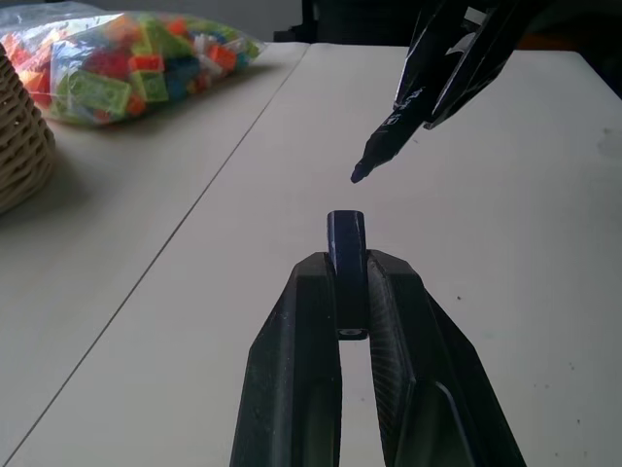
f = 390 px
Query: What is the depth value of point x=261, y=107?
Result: I'd estimate 41.6 cm.
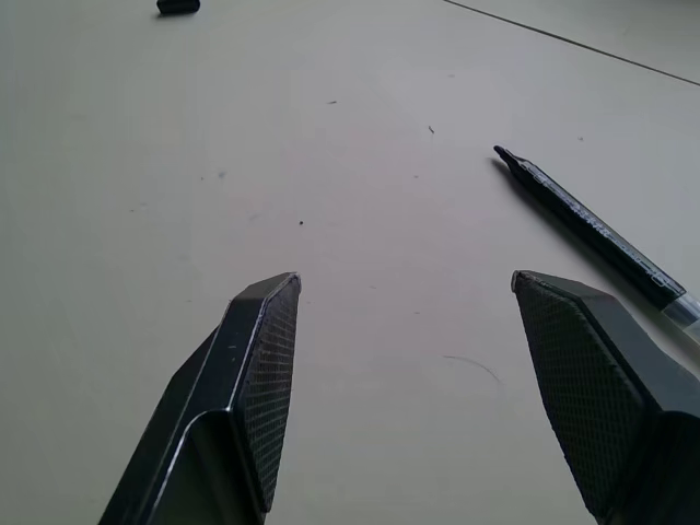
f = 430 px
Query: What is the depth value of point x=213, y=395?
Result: I'd estimate 6.0 cm.
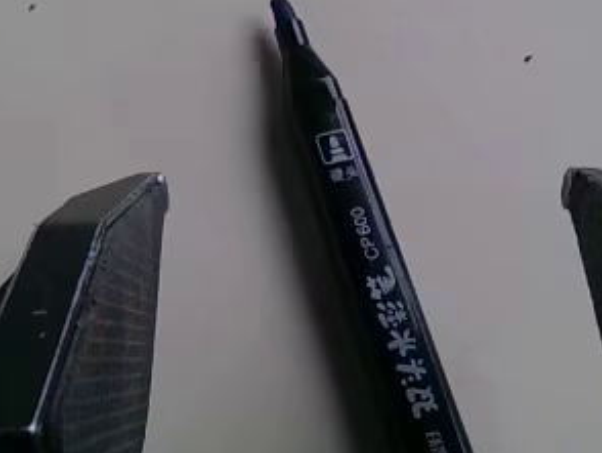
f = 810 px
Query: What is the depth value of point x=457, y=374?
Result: I'd estimate 12.5 cm.
